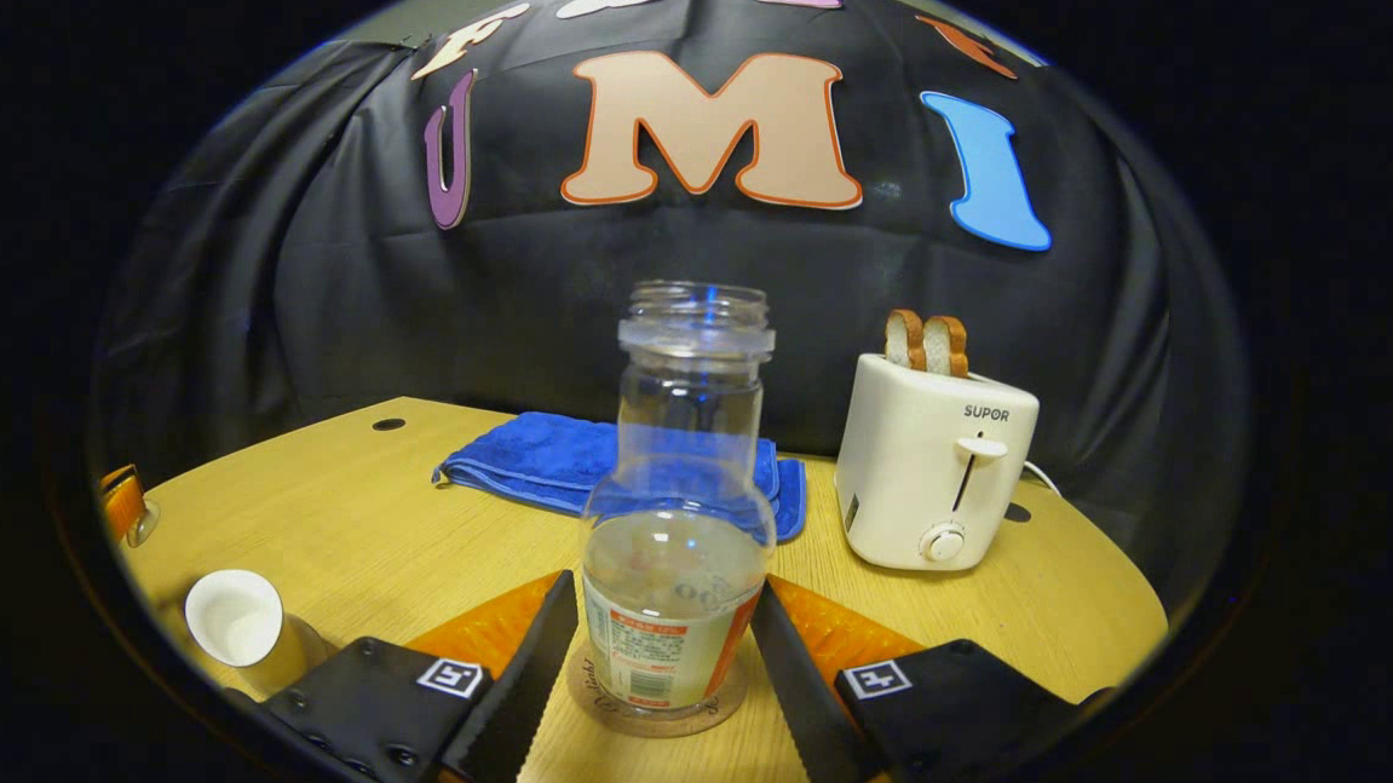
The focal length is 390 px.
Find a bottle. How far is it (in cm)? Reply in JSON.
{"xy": [678, 511], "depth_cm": 9.7}
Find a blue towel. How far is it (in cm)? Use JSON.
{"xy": [544, 456], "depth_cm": 38.8}
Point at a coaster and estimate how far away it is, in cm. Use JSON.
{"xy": [592, 696], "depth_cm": 13.3}
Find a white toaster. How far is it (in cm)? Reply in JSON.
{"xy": [937, 432], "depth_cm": 20.5}
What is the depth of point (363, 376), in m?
0.666
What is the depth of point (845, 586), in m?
0.232
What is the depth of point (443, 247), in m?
0.496
